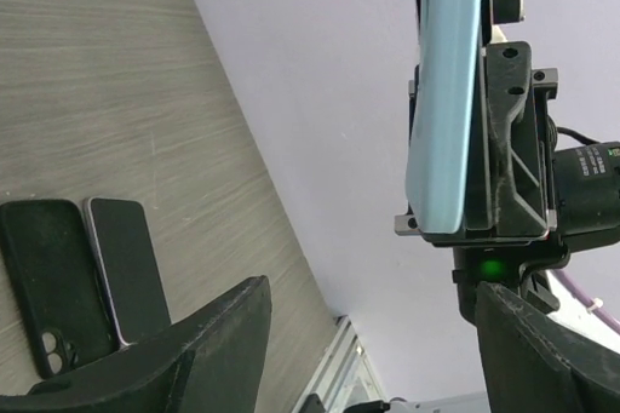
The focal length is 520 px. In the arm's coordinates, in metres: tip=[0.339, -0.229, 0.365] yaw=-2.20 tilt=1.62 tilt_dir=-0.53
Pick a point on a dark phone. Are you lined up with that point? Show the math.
Dark phone: pixel (39, 225)
Spot straight below the gripper: left of the picture
Offset right in the picture ≈ 0.039 m
Offset up in the picture ≈ 0.222 m
Picture right, in the arm's axes = (cos(yaw), sin(yaw)) = (cos(-2.20), sin(-2.20)) = (-0.589, -0.808)
Picture up, in the arm's axes = (-sin(yaw), cos(yaw)) = (0.808, -0.589)
Move = offset right × picture right + offset up × picture up = 0.039 × (-0.589, -0.808) + 0.222 × (0.808, -0.589) = (0.156, -0.162) m
Target = tip + move = (0.339, -0.229) + (0.156, -0.162) = (0.495, -0.391) m
Length of the move = √(0.156² + (-0.162)²) = 0.225 m
Lined up (within 0.02 m)? 0.225 ≥ 0.02, so no
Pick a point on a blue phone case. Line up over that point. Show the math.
Blue phone case: pixel (435, 104)
Spot straight below the gripper: left of the picture
Offset right in the picture ≈ -0.024 m (measured parallel to the ground, though from here the point appears right of the landing spot)
Offset up in the picture ≈ 0.037 m
Picture right, in the arm's axes = (cos(yaw), sin(yaw)) = (cos(-2.20), sin(-2.20)) = (-0.589, -0.808)
Picture up, in the arm's axes = (-sin(yaw), cos(yaw)) = (0.808, -0.589)
Move = offset right × picture right + offset up × picture up = -0.024 × (-0.589, -0.808) + 0.037 × (0.808, -0.589) = (0.044, -0.002) m
Target = tip + move = (0.339, -0.229) + (0.044, -0.002) = (0.383, -0.231) m
Length of the move = √(0.044² + (-0.002)²) = 0.044 m
Lined up already (within 0.02 m)? 0.044 ≥ 0.02, so no
